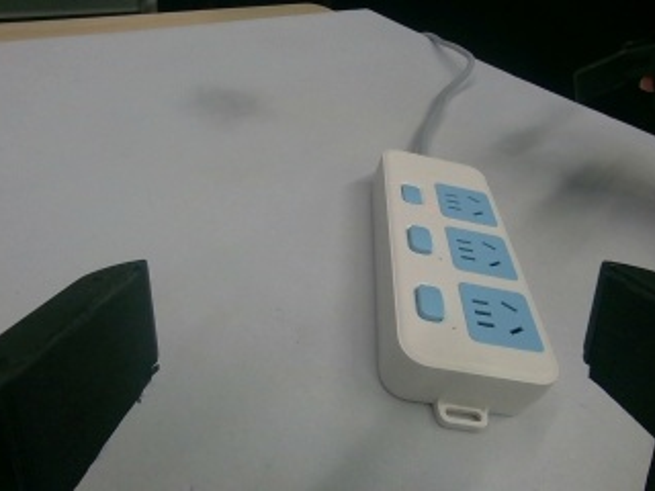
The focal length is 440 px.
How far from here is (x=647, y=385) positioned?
0.231 feet

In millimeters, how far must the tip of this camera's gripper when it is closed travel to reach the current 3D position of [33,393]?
75

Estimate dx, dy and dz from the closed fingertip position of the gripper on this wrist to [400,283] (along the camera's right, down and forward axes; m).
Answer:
(0.022, 0.010, 0.085)

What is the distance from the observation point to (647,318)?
6.9 centimetres

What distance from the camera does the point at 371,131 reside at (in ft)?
1.215

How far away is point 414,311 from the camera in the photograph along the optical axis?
0.186 meters

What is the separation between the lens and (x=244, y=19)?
0.528 meters

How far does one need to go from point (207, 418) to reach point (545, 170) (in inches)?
13.61

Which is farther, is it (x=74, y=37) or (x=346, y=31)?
(x=346, y=31)

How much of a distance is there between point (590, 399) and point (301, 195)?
0.191 meters

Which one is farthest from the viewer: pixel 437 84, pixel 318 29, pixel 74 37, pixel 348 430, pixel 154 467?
pixel 318 29

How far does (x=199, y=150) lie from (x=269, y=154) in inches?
1.85

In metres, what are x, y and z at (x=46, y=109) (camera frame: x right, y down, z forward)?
(-0.190, -0.092, 0.297)

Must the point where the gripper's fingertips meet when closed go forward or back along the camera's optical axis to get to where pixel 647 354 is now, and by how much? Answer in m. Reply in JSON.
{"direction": "back", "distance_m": 0.042}

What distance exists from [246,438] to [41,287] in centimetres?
11.3

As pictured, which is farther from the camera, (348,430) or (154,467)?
(348,430)

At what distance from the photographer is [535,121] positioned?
468 millimetres

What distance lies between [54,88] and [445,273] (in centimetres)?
30.4

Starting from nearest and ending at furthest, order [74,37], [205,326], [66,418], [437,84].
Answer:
[66,418] < [205,326] < [74,37] < [437,84]

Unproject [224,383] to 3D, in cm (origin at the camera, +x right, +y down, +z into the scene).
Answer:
(-4.1, 5.5, 17.7)

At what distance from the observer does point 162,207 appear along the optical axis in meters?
0.247

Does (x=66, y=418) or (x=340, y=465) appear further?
(x=340, y=465)

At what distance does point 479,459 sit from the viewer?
6.89 inches

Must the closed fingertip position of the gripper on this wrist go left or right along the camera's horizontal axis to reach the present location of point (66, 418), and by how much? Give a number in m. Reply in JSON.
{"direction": "left", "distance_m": 0.047}

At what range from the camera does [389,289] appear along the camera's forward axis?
202mm

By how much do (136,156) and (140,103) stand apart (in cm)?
7.3

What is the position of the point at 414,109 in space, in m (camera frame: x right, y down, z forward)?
(0.083, -0.130, 0.423)
